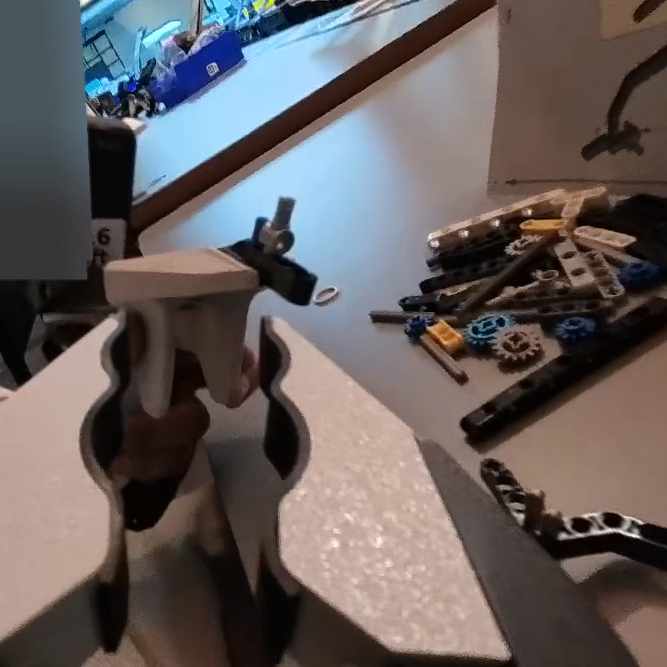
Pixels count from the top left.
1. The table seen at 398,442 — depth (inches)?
3.8 inches or so.
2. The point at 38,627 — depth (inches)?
2.2 inches or so.
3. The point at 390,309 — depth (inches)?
13.0 inches or so.
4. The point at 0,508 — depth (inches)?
2.7 inches or so.
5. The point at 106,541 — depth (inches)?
2.7 inches or so.
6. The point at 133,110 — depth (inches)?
100.8 inches or so.
